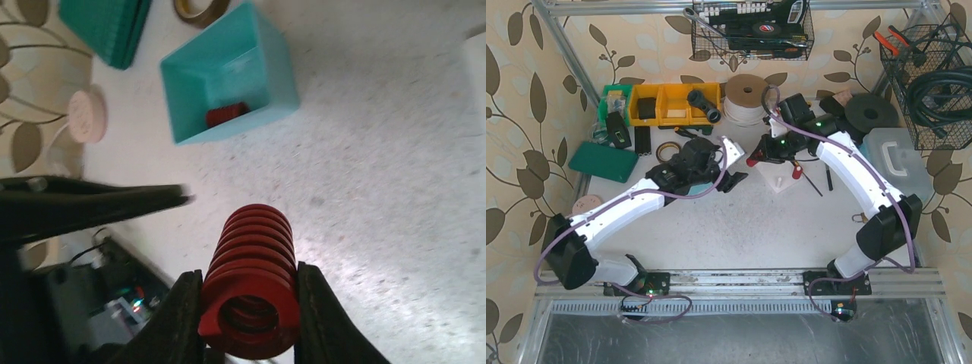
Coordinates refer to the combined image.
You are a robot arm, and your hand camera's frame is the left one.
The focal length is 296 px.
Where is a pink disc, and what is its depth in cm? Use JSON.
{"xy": [87, 115], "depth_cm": 56.1}
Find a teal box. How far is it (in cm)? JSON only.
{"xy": [229, 68], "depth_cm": 37.9}
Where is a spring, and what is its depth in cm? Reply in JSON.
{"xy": [252, 259], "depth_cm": 8.9}
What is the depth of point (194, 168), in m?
0.432
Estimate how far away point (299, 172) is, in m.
0.335
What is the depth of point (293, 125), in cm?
33.5
